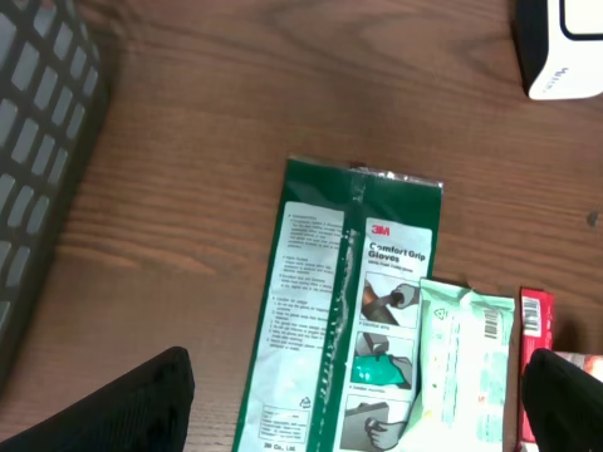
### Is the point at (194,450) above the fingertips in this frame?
No

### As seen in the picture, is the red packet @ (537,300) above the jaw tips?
Yes

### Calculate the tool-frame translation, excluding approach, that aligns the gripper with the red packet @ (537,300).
Right by 16.0 cm; down by 14.3 cm

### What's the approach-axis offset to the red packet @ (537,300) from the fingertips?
22.2 cm

